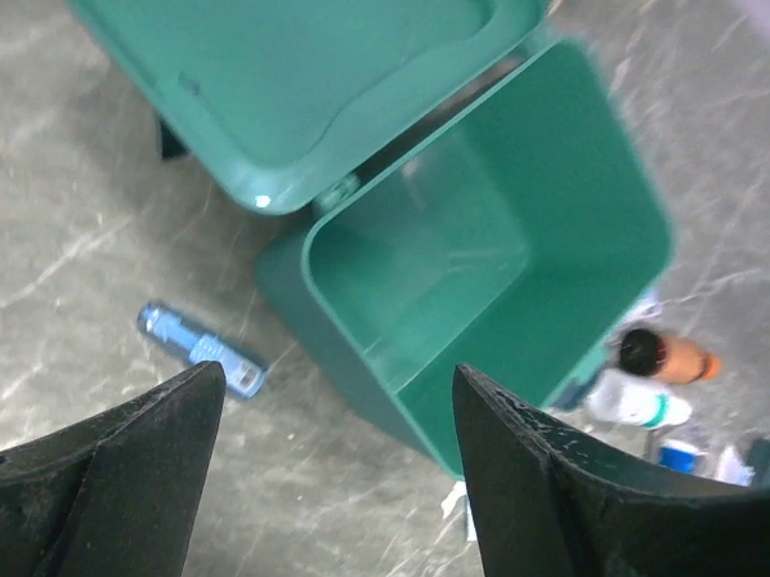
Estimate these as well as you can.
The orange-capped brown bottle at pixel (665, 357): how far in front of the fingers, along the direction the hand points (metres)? about 0.174 m
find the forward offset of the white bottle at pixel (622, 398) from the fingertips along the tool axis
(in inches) about 5.5 in
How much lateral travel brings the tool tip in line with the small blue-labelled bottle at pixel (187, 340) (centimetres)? 10.5 cm to the left
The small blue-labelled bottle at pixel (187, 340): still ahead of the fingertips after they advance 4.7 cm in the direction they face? yes
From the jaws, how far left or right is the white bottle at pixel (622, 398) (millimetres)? 222 mm to the right
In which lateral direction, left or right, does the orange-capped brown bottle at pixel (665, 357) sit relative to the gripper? right
